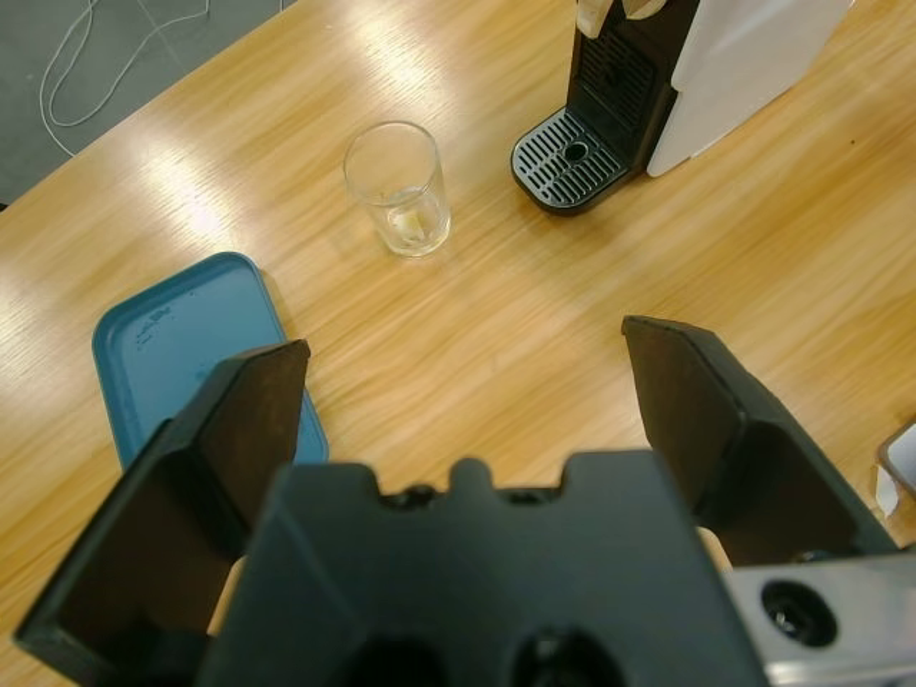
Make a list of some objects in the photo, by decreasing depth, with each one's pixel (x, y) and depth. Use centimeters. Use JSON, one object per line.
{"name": "blue plastic tray", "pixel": [153, 349], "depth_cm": 39.0}
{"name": "clear drinking glass", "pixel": [394, 171], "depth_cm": 36.3}
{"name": "black white coffee machine", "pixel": [653, 85], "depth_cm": 27.7}

